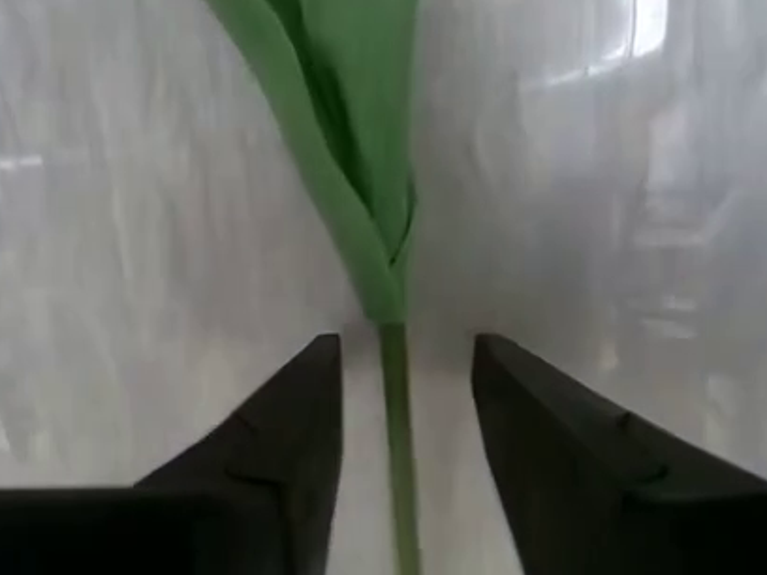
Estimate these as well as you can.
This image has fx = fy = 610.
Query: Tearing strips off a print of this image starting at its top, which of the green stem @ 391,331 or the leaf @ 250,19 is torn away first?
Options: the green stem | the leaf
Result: the leaf
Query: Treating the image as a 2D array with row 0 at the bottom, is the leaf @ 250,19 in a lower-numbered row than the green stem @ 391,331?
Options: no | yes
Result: no
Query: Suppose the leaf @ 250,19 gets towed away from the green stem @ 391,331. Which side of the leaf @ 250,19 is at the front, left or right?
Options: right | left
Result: left
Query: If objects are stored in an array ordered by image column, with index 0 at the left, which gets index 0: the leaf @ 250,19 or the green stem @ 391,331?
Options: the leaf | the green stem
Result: the leaf
